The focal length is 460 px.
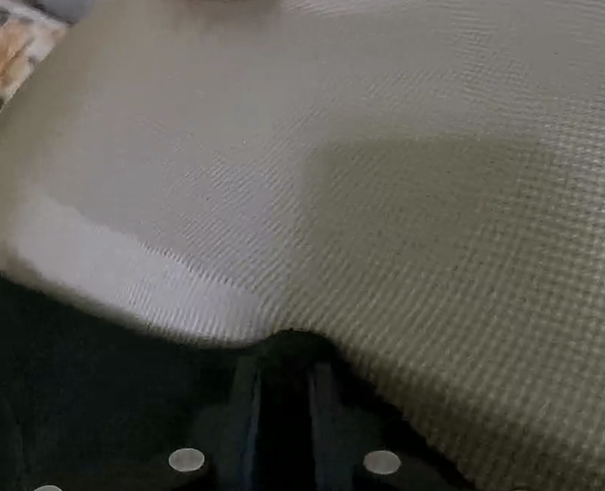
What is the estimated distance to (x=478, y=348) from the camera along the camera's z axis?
11.6 cm

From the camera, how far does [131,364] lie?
15.7 cm

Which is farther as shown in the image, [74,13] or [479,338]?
[74,13]

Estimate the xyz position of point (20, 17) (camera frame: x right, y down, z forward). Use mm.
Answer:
(-486, -399, 624)

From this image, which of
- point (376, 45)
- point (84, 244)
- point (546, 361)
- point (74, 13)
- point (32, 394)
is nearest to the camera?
point (546, 361)

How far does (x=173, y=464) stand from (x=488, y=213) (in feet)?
0.361

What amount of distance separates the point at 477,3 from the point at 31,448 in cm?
26.5

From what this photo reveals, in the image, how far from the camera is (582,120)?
128 millimetres

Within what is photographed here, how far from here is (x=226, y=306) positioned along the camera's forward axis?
0.167 meters

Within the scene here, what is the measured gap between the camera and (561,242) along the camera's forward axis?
0.116 meters

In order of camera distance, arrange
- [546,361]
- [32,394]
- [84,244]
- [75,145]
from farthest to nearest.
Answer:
[75,145] > [84,244] > [32,394] > [546,361]

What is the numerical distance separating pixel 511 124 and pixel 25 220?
336mm

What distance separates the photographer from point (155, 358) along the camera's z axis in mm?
156

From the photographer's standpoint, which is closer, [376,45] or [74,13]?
[376,45]

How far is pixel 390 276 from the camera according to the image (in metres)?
0.140

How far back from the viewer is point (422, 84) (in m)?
0.170

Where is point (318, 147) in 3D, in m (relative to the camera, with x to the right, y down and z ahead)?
(0.007, -0.039, 0.183)

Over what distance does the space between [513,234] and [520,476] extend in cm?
6.8

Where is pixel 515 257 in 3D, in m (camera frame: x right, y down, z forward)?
(0.061, 0.003, 0.122)

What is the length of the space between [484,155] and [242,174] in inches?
4.04

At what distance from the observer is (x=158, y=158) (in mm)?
243

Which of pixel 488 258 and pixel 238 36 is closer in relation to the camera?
pixel 488 258

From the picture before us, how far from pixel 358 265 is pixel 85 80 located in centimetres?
38.1
